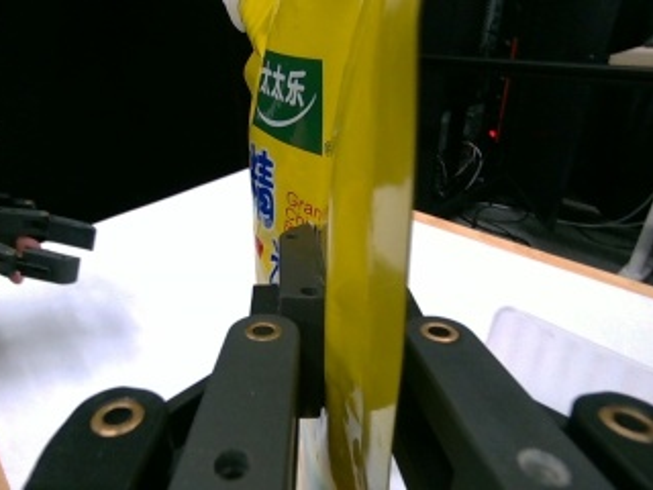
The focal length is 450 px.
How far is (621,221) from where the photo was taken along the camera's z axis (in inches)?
69.04

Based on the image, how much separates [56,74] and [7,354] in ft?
2.932

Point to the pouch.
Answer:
[345, 154]

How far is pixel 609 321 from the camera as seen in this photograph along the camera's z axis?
16.10 inches

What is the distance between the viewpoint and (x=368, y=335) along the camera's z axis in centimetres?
6.2

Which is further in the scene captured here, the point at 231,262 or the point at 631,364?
the point at 231,262

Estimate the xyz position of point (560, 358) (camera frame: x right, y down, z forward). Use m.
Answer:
(0.134, 0.065, 0.268)

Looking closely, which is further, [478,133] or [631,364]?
[478,133]

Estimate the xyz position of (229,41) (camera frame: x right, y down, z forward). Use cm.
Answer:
(-29.3, -61.3, 131.1)

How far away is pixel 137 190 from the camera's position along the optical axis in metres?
1.235

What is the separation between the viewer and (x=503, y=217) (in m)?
1.952

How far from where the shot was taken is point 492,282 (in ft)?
1.532

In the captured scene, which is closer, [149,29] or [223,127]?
[149,29]

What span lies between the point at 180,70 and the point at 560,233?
152.3 centimetres

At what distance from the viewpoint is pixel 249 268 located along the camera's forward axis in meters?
0.502

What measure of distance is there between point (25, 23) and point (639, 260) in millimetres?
1863

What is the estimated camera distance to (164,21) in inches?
46.00

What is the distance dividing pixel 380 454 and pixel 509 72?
116.1 centimetres
